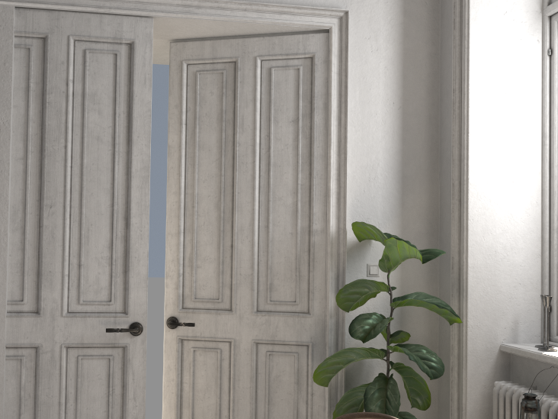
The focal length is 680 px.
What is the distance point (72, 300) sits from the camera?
12.5 feet

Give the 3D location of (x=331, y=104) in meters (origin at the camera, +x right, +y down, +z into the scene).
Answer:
(0.32, -0.63, 4.17)

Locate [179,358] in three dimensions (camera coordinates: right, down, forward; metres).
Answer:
(-0.64, 0.95, 4.26)

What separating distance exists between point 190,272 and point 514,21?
2.46 metres

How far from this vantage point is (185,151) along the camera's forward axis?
4.36 metres

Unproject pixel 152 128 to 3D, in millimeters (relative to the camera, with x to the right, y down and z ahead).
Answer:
(-8218, -5221, 43582)

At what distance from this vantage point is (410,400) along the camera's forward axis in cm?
396

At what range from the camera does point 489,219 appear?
395 centimetres

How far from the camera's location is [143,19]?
3.99 m

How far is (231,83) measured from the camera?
171 inches

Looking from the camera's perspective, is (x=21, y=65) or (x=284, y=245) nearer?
(x=21, y=65)

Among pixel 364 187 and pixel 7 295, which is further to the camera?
pixel 364 187

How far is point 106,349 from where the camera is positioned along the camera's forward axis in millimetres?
3833

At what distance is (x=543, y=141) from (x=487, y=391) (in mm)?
1483

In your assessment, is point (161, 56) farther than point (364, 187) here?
Yes

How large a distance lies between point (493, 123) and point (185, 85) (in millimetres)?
1907

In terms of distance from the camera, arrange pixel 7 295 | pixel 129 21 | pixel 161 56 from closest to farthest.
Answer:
pixel 7 295, pixel 129 21, pixel 161 56

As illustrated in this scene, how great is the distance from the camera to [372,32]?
4270 millimetres

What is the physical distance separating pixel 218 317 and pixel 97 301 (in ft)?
2.56

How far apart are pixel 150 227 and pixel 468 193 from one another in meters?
41.7

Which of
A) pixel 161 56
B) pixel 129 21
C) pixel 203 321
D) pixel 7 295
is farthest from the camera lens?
pixel 161 56

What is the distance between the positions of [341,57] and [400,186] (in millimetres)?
869

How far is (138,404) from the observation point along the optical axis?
151 inches
